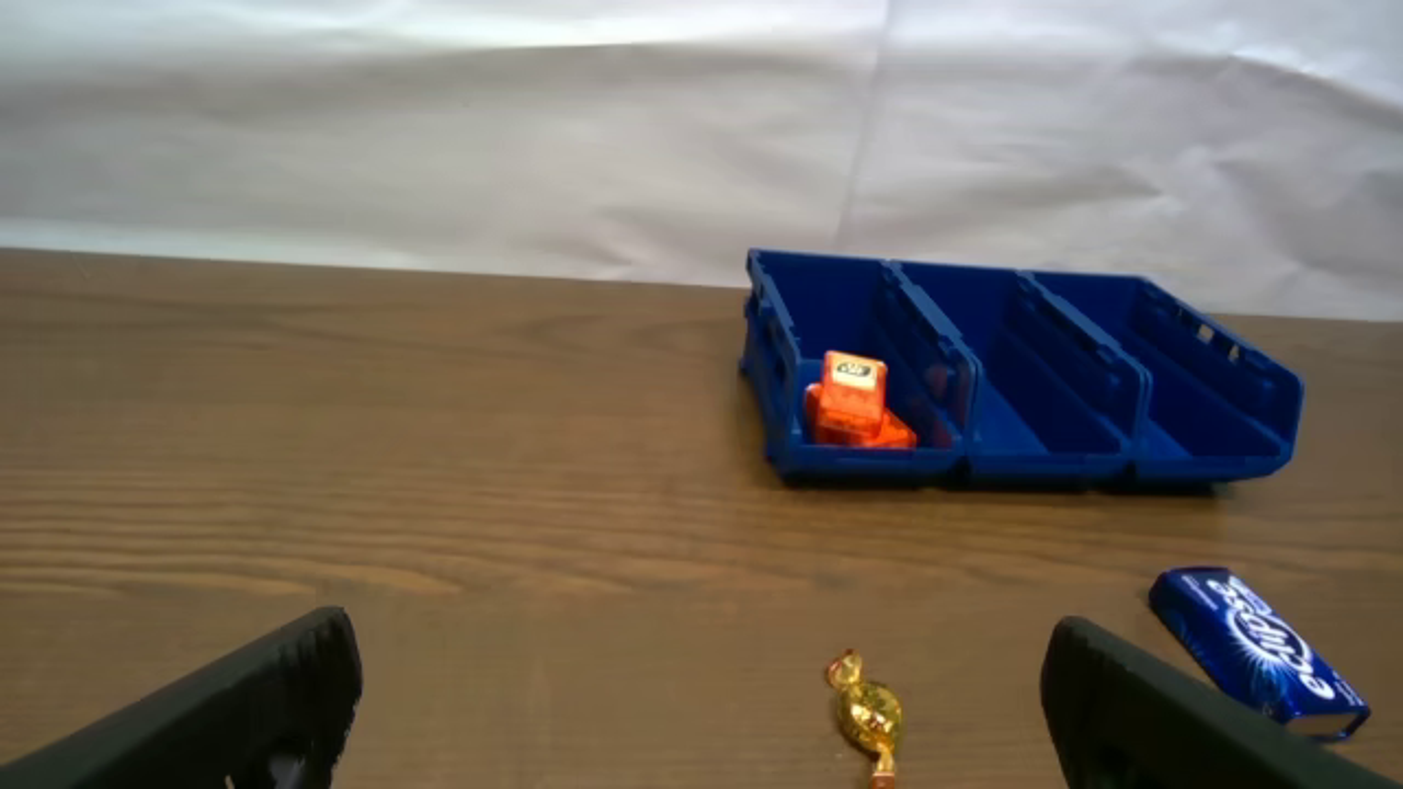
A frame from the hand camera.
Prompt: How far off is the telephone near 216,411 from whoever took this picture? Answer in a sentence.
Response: No telephone in view, so I can't say.

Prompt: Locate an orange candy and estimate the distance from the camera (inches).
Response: 851,404, 15.5 inches

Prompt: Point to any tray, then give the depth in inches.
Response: 1031,329, 18.6 inches

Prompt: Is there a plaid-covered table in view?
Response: No

